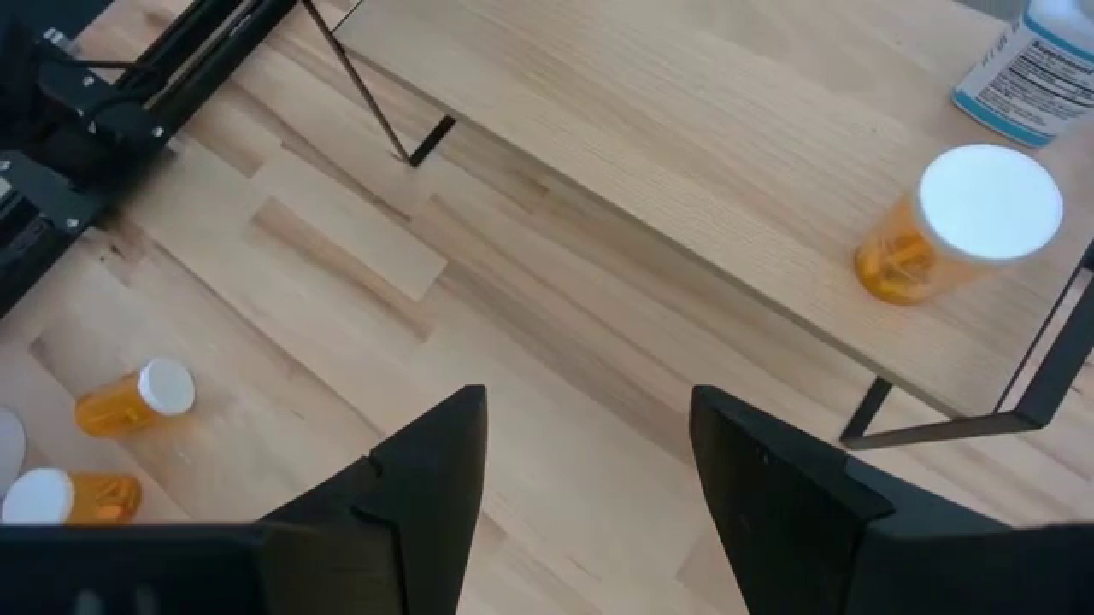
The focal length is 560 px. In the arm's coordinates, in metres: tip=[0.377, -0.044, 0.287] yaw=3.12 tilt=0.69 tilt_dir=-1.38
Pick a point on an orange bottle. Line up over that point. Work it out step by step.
Orange bottle: pixel (966, 222)
Where the gripper would land: (628, 464)
Error right in the picture ≈ 0.125 m
Error up in the picture ≈ 0.074 m
Picture right, in the arm's axes = (cos(yaw), sin(yaw)) = (cos(3.12), sin(3.12)) = (-1.000, 0.022)
Picture up, in the arm's axes = (-sin(yaw), cos(yaw)) = (-0.022, -1.000)
Move = error right · picture right + error up · picture up = 0.125 · (-1.000, 0.022) + 0.074 · (-0.022, -1.000) = (-0.127, -0.071) m
New position = tip + move = (0.377, -0.044) + (-0.127, -0.071) = (0.250, -0.115) m
Distance to move = √((-0.127)² + (-0.071)²) = 0.145 m
Lined up to begin with (within 0.02 m)? 0.145 ≥ 0.02, so no
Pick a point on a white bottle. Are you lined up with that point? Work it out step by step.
White bottle: pixel (1043, 69)
Where the gripper would land: (628, 464)
Error right in the picture ≈ 0.185 m
Error up in the picture ≈ 0.154 m
Picture right, in the arm's axes = (cos(yaw), sin(yaw)) = (cos(3.12), sin(3.12)) = (-1.000, 0.022)
Picture up, in the arm's axes = (-sin(yaw), cos(yaw)) = (-0.022, -1.000)
Move = error right · picture right + error up · picture up = 0.185 · (-1.000, 0.022) + 0.154 · (-0.022, -1.000) = (-0.188, -0.150) m
New position = tip + move = (0.377, -0.044) + (-0.188, -0.150) = (0.189, -0.194) m
Distance to move = √((-0.188)² + (-0.150)²) = 0.241 m
Lined up (within 0.02 m)? 0.241 ≥ 0.02, so no
